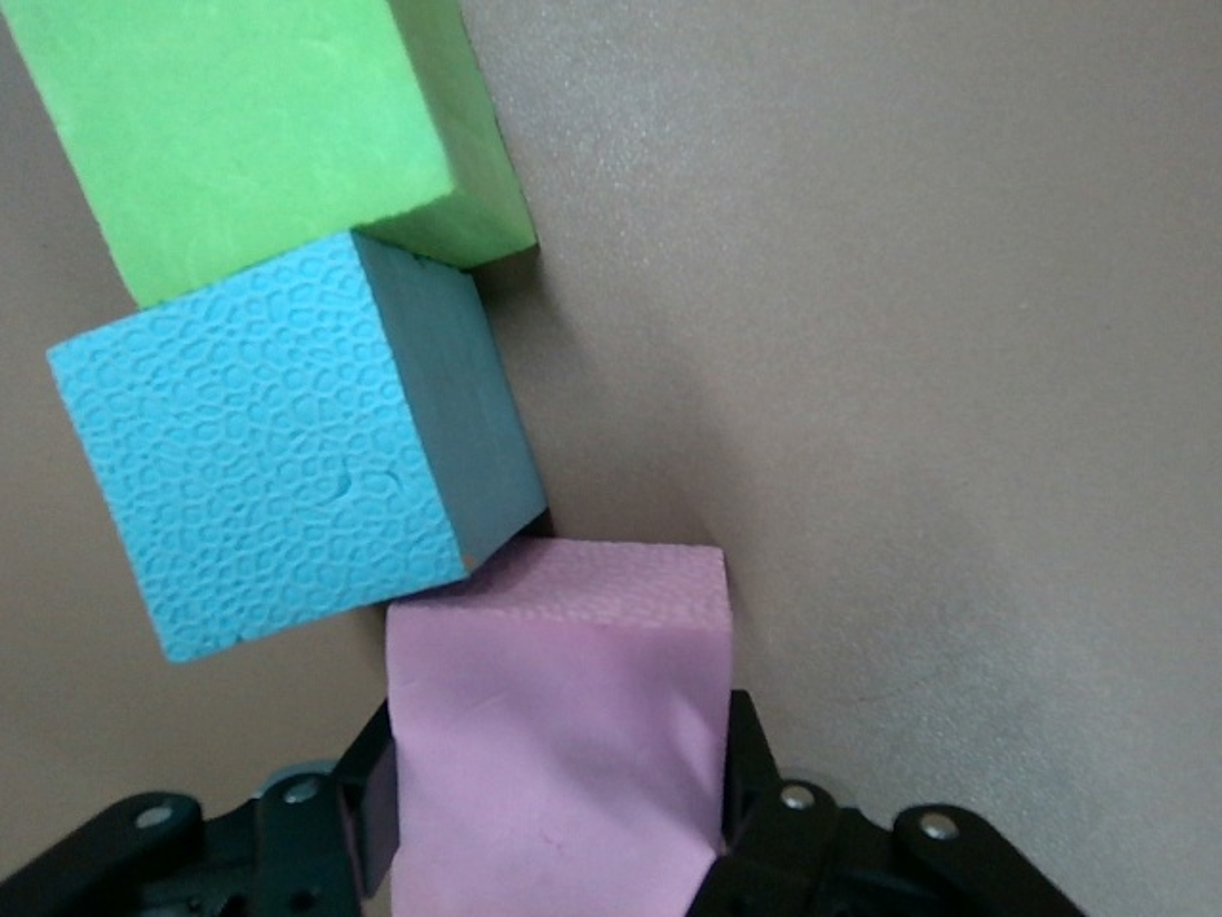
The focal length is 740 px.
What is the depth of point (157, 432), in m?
0.124
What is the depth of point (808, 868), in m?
0.094
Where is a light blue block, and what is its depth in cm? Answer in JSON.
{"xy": [302, 438], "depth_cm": 12.1}
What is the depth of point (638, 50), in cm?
16.4
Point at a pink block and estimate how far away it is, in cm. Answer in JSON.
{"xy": [562, 679], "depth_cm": 12.3}
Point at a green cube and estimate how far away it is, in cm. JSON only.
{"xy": [235, 132], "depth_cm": 11.7}
